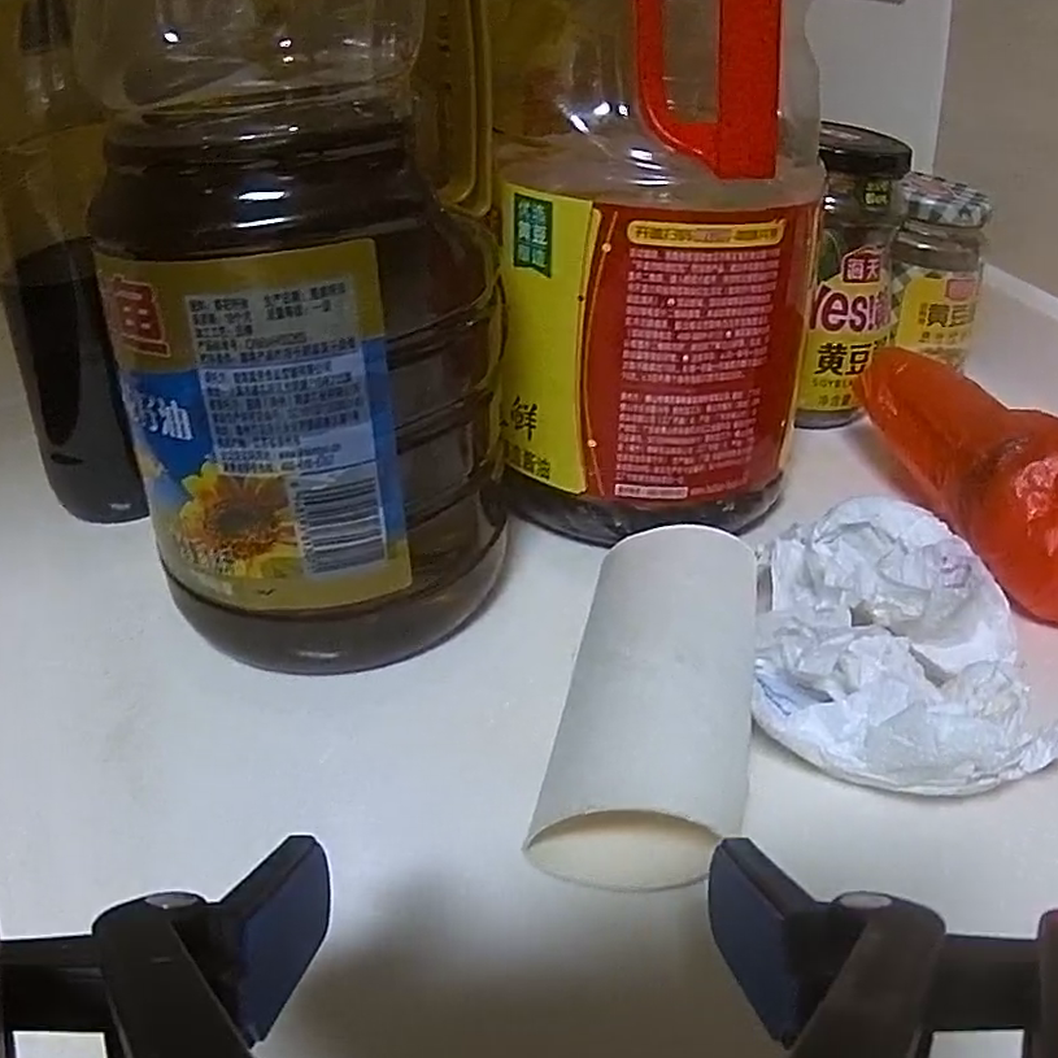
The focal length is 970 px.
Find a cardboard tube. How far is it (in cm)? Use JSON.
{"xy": [651, 709], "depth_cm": 22.9}
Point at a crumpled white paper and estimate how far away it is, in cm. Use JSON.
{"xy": [893, 658], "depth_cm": 23.7}
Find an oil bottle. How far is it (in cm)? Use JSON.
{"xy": [290, 384], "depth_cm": 21.9}
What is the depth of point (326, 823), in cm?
23.9
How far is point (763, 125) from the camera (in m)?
0.240
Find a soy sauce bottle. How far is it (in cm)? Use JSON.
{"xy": [666, 318], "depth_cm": 27.0}
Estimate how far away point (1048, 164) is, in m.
0.370
